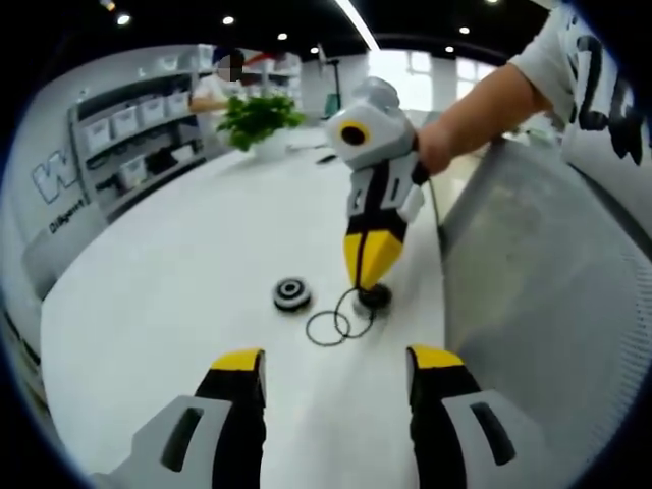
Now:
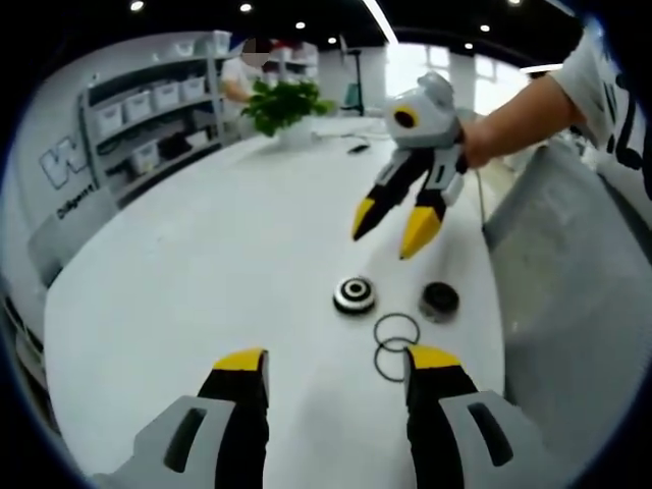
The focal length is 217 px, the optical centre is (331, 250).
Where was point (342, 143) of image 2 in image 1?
[314, 153]
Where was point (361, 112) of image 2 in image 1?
hidden
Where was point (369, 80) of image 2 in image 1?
[349, 89]
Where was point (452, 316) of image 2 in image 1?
[390, 314]
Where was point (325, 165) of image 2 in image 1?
[294, 177]
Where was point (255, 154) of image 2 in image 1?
[234, 168]
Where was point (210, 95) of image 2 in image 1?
[194, 109]
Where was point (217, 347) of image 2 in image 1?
[183, 342]
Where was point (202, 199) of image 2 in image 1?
[181, 214]
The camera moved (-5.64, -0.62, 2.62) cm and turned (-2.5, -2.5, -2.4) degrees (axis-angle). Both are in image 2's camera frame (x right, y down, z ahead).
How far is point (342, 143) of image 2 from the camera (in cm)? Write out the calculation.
In image 1: (314, 153)
Lens distortion: too large to triangulate
Estimated depth ≈ 79.0 cm
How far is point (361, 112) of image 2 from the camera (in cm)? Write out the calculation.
In image 1: hidden, so can't triangulate
Estimated depth ≈ 177.8 cm
